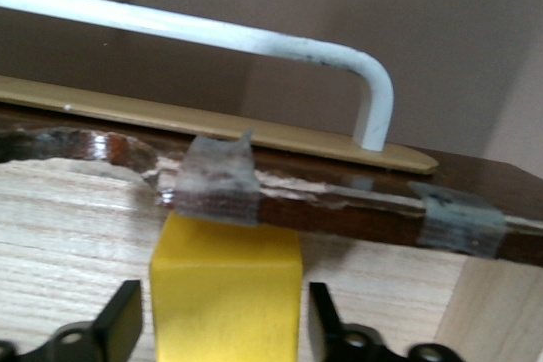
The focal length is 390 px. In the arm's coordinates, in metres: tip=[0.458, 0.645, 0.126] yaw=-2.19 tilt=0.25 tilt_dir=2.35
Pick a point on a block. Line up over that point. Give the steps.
Block: pixel (226, 309)
Going straight down, the gripper lands at: (228, 300)
Error right in the image ≈ 0.003 m
Error up in the image ≈ 0.023 m (as if seen from straight overhead; perspective puts the point's pixel below the landing spot)
Image right, in the arm's axes = (cos(yaw), sin(yaw)) = (cos(-2.19), sin(-2.19)) = (-0.580, -0.814)
Image up, in the arm's axes = (-sin(yaw), cos(yaw)) = (0.814, -0.580)
Move = error right × image right + error up × image up = 0.003 × (-0.580, -0.814) + 0.023 × (0.814, -0.580) = (0.017, -0.016) m
Goal = tip + move = (0.458, 0.645) + (0.017, -0.016) = (0.475, 0.629) m
Distance to move = √(0.017² + (-0.016)²) = 0.023 m
Lined up before moving (within 0.02 m)? 0.023 ≥ 0.02, so no
